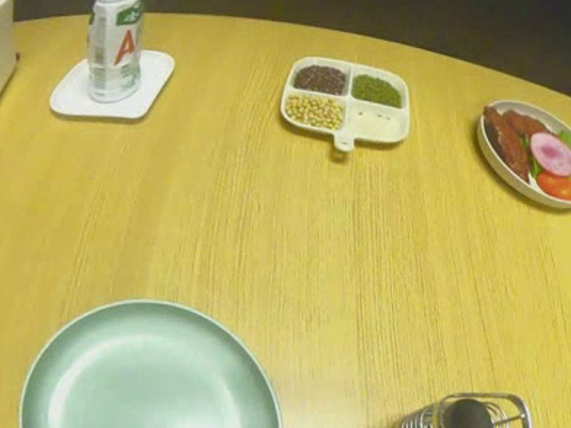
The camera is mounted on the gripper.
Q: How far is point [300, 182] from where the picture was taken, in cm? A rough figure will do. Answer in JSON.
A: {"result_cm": 51}
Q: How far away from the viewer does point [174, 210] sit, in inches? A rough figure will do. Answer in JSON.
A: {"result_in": 18}
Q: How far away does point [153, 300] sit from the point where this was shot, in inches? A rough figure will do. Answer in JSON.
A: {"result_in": 14}
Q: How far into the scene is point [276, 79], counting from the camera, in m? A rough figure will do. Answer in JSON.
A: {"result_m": 0.62}
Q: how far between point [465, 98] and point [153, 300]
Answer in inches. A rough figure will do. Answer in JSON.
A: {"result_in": 22}
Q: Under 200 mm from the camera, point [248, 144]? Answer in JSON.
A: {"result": false}
